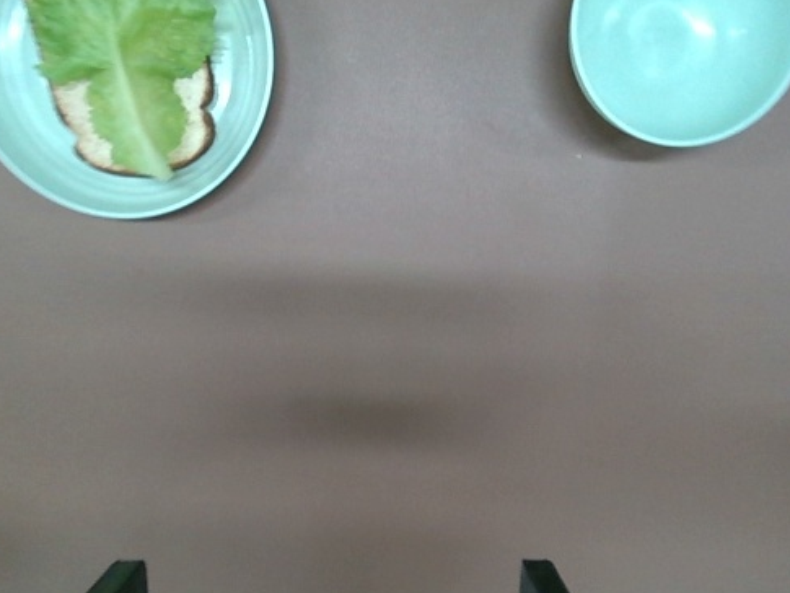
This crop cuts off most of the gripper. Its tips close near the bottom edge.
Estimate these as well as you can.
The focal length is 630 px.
| gripper advance to level with the pale green bowl @ (x=689, y=28) | 253 millimetres |
| the pale green bowl @ (x=689, y=28) horizontal offset from tool tip | 209 millimetres right |
| the pale green plate @ (x=5, y=96) sideways correction | 228 millimetres left |
